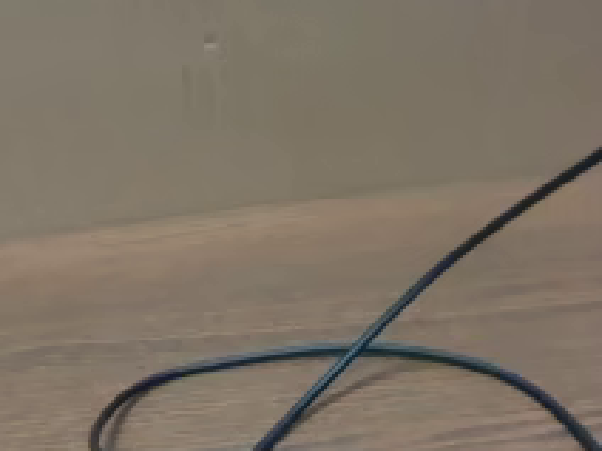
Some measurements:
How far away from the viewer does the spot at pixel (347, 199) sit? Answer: 64.0 cm.
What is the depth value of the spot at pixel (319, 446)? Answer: 40.7 cm.
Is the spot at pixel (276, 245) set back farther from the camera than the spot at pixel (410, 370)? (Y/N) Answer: Y.
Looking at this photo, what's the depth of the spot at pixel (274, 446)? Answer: 40.8 cm.
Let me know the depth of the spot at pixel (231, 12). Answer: 59.5 cm.
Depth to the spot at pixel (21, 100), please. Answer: 59.6 cm.
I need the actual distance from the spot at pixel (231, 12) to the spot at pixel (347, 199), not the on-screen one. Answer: 14.7 cm.
